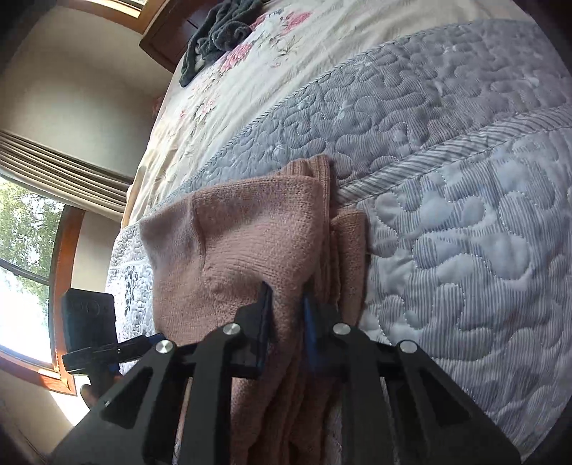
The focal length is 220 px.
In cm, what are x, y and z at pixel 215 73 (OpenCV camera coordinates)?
(-24.5, -54.8, 56.9)

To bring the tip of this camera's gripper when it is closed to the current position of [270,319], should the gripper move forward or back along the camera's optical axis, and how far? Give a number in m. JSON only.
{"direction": "back", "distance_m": 0.033}

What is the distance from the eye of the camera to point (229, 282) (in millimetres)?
125

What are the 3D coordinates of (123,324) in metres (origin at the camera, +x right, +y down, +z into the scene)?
(-0.532, 0.294, 0.520)

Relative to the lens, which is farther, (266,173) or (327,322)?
(266,173)

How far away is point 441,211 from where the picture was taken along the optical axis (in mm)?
96

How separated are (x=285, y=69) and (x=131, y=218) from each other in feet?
2.760

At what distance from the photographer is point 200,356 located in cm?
6.2

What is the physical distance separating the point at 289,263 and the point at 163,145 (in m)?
0.829

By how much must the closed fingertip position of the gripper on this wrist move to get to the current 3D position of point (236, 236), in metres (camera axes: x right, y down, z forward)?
(-0.034, -0.035, 0.010)

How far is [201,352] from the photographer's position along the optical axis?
0.064m

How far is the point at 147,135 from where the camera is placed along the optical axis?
1.539 metres

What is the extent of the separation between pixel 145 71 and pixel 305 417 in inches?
89.92

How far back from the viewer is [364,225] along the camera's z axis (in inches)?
5.17

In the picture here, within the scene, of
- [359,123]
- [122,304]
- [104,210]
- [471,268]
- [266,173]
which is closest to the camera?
[471,268]

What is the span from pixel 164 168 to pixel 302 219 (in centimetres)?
63.9

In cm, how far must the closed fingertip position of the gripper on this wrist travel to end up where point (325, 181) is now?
8.4

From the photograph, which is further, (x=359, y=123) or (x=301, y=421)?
(x=359, y=123)

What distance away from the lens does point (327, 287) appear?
12.2 cm

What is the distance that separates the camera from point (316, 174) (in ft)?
0.536

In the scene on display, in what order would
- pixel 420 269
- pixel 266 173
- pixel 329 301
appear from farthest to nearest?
pixel 266 173 → pixel 329 301 → pixel 420 269

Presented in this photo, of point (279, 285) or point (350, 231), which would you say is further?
point (350, 231)

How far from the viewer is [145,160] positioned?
0.782m

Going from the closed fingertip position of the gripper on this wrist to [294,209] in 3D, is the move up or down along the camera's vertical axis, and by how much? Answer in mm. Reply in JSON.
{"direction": "up", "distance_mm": 51}

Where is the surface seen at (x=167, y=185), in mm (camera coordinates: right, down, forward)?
(-326, -134, 526)

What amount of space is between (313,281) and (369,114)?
13.9cm

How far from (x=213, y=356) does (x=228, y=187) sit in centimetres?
11.0
